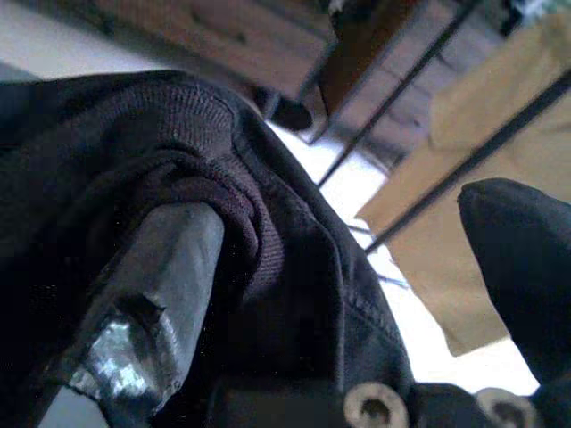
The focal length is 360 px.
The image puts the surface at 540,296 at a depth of 0.072 m.
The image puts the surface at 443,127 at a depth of 0.703 m.
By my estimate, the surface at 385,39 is 0.928 m from the camera.
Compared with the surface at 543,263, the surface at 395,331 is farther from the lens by 0.047 m.
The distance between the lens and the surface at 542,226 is 0.071 m.
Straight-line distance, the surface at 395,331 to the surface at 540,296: 0.053 m.
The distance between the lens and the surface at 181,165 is 0.084 m.
